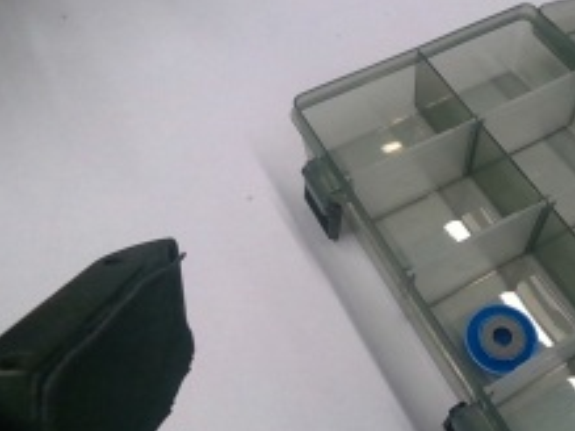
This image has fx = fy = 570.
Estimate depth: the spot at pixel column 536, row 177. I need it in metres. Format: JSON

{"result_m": 0.261}

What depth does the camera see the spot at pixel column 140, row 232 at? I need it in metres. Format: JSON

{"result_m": 0.277}

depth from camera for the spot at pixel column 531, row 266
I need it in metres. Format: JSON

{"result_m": 0.235}

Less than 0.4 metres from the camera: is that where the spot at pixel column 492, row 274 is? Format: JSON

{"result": true}

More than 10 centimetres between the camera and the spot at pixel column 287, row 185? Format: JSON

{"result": true}

